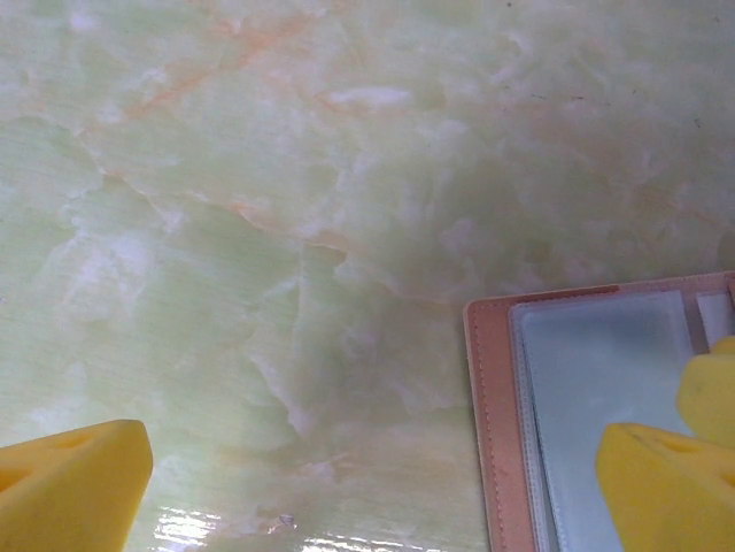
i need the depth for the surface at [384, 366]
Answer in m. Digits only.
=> 0.159
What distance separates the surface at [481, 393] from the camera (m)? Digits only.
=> 0.161
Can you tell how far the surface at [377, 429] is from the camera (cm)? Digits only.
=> 15.6
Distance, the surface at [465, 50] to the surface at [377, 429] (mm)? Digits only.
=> 148
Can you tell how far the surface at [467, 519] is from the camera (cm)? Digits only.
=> 15.5
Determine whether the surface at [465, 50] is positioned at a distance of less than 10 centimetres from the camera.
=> No
